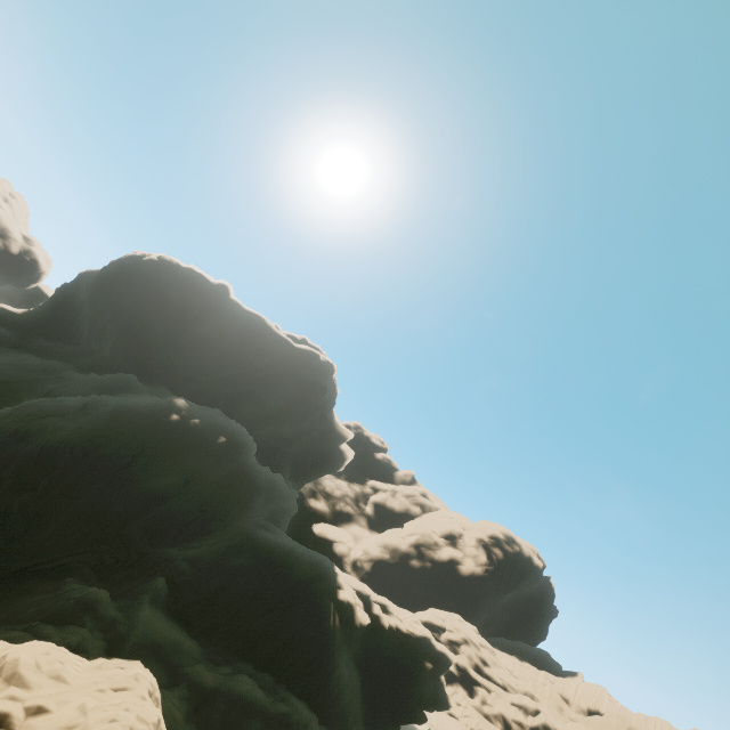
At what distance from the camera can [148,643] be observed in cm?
2127

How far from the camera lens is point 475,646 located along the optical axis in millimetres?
59062

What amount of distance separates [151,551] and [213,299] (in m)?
34.4

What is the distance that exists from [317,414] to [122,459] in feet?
116

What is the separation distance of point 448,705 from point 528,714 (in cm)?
2072

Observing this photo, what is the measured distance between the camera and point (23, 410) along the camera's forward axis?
27594 mm

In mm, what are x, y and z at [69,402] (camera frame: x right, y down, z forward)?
(-24328, 3047, 30000)

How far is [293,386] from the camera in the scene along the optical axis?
54.2 metres

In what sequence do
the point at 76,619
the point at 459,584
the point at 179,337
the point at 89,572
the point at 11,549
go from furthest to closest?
the point at 459,584 > the point at 179,337 > the point at 89,572 > the point at 11,549 > the point at 76,619

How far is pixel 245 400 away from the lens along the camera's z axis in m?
48.5

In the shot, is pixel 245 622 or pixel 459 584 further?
pixel 459 584

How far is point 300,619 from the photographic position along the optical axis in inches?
1228

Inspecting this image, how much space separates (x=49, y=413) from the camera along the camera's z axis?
27812 mm

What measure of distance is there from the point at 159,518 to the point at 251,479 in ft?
26.2

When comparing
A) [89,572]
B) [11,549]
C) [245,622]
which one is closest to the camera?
[11,549]

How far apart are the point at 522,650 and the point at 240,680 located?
2750 inches

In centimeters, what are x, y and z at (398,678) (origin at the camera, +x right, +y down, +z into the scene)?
(331, 3077, 3588)

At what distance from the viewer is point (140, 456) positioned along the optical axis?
2772 centimetres

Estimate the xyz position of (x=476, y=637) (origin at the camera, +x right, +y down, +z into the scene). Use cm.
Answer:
(1886, 4614, 6191)

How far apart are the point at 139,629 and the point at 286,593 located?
13.1m

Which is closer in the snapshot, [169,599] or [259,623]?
[169,599]

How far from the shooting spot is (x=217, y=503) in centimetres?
3006

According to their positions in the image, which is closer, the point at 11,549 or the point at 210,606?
the point at 11,549
